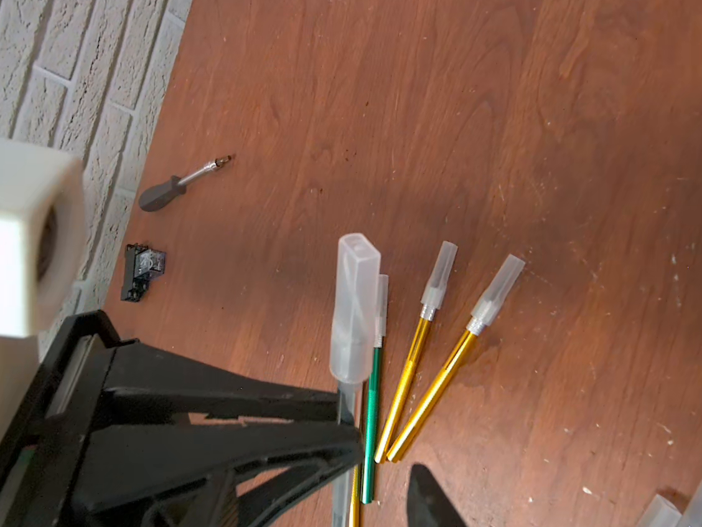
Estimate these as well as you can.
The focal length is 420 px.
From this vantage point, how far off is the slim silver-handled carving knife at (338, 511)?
0.289 meters
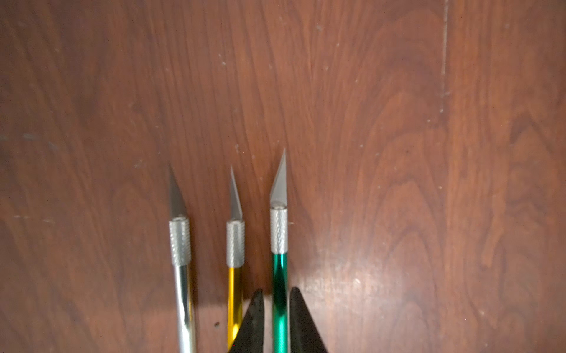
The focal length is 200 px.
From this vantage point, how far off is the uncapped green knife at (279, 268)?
0.097 meters
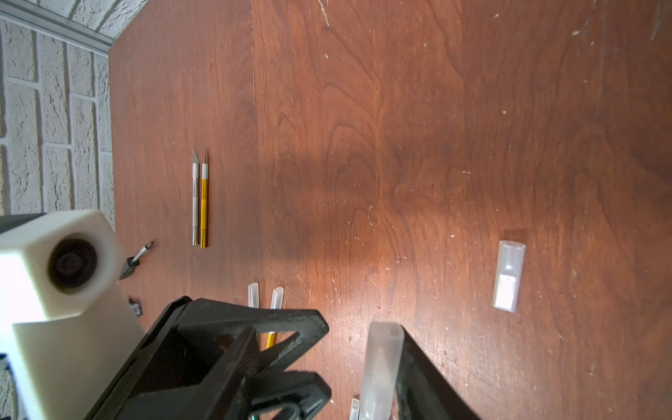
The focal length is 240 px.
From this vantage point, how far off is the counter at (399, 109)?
0.187 meters
